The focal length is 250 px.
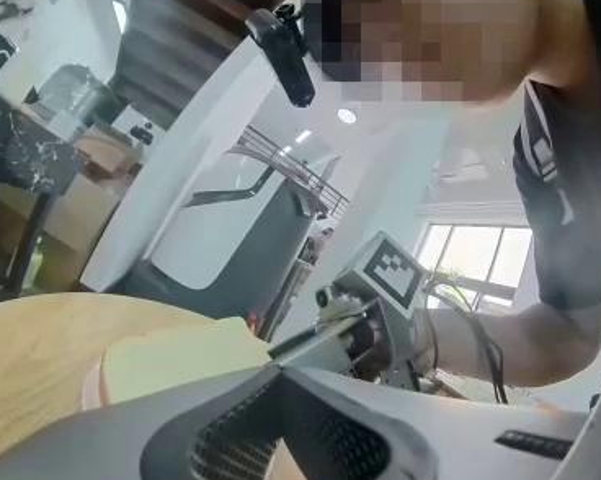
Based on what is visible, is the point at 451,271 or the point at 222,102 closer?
the point at 222,102

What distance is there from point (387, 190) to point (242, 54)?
83.0cm

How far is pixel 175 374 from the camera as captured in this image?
162 mm

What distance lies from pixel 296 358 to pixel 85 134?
1.480 metres

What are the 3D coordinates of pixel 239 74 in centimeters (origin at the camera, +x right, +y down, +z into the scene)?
(-24.2, -68.3, 88.2)

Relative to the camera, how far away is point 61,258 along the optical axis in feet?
2.148

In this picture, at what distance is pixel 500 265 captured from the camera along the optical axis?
443.1 cm

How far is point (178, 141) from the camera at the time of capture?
0.817 metres

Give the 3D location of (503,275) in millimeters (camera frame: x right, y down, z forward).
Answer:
(4182, 704, 4302)

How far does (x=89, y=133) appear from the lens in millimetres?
963

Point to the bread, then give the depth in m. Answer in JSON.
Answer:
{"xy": [177, 353], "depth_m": 0.170}

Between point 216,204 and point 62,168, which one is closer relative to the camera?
point 62,168

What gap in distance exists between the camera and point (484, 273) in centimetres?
461.0

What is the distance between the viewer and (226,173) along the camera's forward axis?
3.782ft

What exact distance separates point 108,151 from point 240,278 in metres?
0.950

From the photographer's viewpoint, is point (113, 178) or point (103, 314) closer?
point (103, 314)

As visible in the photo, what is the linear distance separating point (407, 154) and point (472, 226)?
5547 mm

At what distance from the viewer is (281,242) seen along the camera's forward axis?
1.167 m
